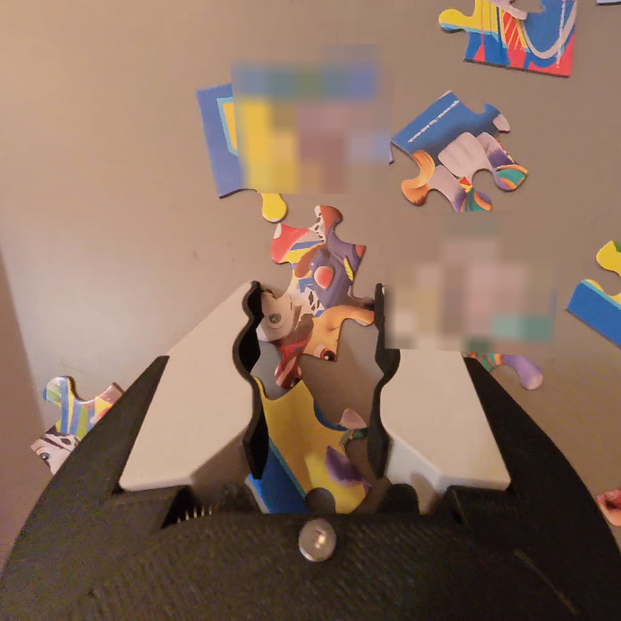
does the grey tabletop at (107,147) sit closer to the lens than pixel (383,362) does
No
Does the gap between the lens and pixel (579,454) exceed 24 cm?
No
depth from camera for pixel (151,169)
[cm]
Approximately 16.2 cm
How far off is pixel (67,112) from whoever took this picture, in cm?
Approximately 16.6 cm
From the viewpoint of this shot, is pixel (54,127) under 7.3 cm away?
No
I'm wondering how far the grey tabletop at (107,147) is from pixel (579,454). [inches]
Approximately 10.6 in
